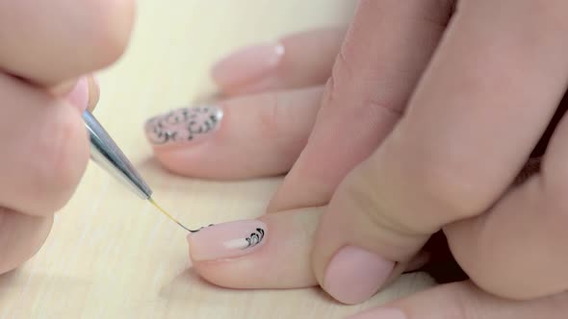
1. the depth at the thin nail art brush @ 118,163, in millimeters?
199 mm
